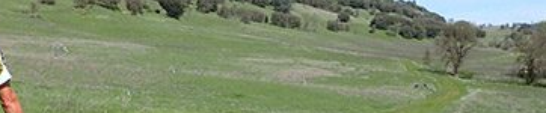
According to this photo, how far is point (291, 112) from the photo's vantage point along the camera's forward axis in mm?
36955

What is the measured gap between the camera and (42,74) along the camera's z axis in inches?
1835

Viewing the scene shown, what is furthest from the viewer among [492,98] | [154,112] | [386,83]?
[386,83]

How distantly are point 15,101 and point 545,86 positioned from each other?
8306 cm

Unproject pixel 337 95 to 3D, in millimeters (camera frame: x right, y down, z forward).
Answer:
(3822, 2396, 50292)

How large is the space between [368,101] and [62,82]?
1758 centimetres

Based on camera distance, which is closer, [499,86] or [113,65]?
[113,65]

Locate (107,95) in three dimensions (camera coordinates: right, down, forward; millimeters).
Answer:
(-7632, 1816, 36803)

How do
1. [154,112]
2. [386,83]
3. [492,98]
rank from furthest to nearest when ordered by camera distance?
[386,83]
[492,98]
[154,112]

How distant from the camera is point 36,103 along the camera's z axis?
30527 mm

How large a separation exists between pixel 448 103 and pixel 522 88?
2977cm

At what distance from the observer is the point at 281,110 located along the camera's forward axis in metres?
38.0

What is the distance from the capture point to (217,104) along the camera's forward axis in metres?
38.5

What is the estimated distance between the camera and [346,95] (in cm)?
5076

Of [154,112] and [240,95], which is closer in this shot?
[154,112]

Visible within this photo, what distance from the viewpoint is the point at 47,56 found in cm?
6049

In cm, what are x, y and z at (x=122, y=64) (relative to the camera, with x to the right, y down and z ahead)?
(-1157, 57, 6158)

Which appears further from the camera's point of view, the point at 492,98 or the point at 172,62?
the point at 172,62

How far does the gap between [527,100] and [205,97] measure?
2531cm

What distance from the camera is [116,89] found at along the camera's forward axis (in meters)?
41.1

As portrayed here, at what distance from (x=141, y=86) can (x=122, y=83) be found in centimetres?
147

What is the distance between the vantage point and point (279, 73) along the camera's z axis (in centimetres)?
6703

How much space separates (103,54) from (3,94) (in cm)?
6384
